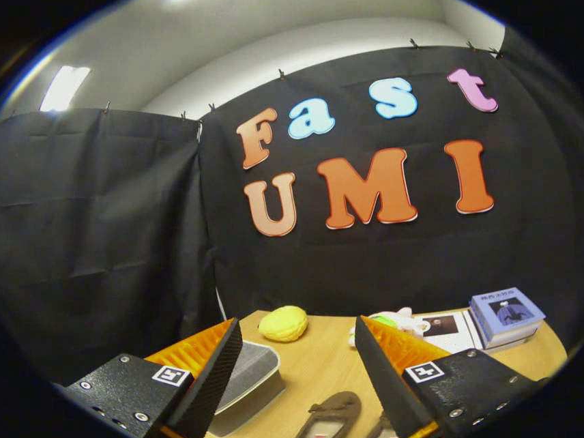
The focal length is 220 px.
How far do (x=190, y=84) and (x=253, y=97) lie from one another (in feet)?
3.988

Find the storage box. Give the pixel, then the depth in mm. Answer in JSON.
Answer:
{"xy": [251, 376], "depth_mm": 315}

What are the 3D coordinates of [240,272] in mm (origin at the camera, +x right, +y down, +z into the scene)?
(-297, 350, 1226)

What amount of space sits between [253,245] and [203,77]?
1907 millimetres

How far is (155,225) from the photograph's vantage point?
3.339 ft

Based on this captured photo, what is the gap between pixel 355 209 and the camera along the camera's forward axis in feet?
2.853

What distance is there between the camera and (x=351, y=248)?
34.84 inches

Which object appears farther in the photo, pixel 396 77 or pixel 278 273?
pixel 278 273

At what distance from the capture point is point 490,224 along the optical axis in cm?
57.9

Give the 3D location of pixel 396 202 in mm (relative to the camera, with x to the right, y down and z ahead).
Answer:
(390, -72, 777)

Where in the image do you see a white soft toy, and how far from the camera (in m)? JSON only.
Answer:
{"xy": [402, 320], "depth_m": 0.485}

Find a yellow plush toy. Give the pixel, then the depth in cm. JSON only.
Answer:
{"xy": [283, 324], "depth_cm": 65.9}

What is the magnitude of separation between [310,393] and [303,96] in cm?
134.3

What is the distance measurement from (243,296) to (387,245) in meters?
0.882

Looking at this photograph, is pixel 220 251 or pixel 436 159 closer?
pixel 436 159

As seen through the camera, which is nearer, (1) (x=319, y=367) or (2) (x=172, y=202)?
(1) (x=319, y=367)

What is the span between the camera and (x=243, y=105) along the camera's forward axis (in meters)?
1.231

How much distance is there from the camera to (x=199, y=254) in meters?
1.183

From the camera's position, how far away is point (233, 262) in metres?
1.241

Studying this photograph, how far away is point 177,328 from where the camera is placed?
0.990 m
